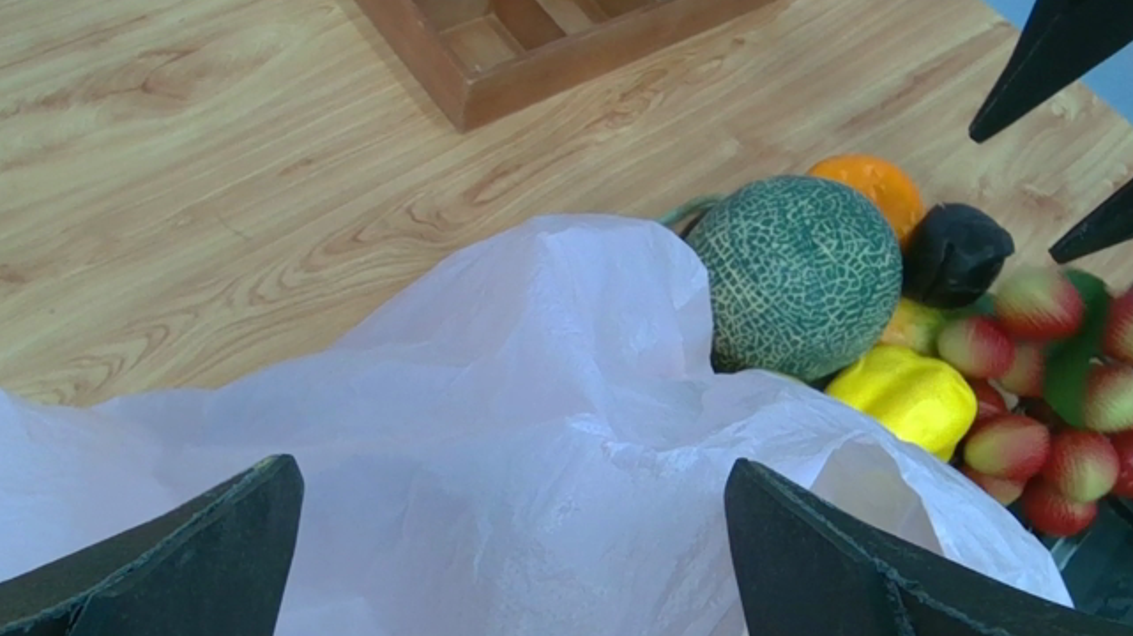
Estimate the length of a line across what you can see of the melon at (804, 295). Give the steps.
Real span ≈ 10.8 cm
Edges: (779, 177), (821, 376)
Apparent span = sqrt((821 - 779)^2 + (376 - 177)^2) = 203 px
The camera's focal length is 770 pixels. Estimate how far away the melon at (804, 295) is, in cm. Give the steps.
Distance = focal length * real span / apparent span = 770 * 10.8 / 203 = 41.0 cm
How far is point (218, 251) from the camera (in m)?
0.46
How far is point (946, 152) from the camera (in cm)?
60.8
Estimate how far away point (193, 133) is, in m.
0.50
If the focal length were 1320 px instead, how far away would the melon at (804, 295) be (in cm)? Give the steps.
Distance = focal length * real span / apparent span = 1320 * 10.8 / 203 = 70.2 cm
